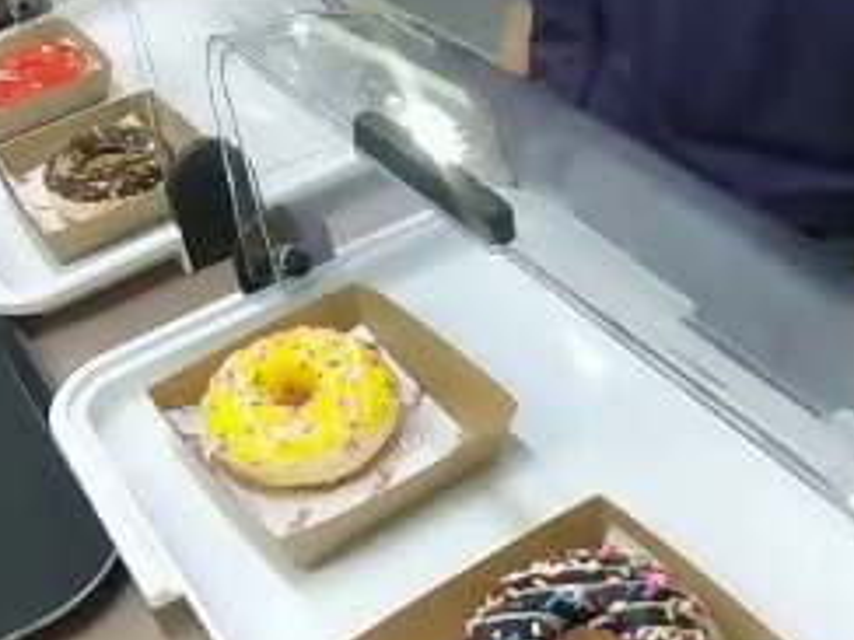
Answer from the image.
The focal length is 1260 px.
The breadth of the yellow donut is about 9.6cm.
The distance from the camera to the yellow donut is 60.3cm.
